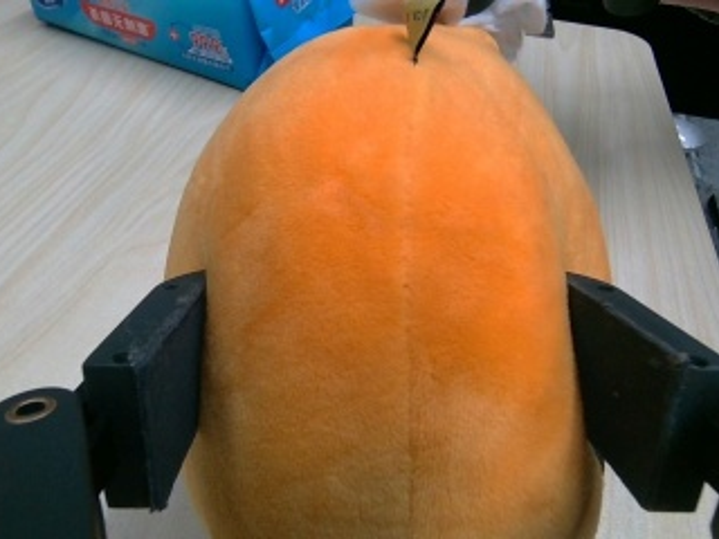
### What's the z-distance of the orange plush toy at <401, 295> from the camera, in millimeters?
66 mm.

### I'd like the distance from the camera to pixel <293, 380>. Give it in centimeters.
6.5 cm.

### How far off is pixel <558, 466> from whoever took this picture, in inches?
2.7 in.

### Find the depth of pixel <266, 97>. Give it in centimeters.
8.4 cm.

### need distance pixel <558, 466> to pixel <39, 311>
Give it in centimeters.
18.9 cm.

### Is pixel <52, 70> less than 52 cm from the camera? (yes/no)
Yes.

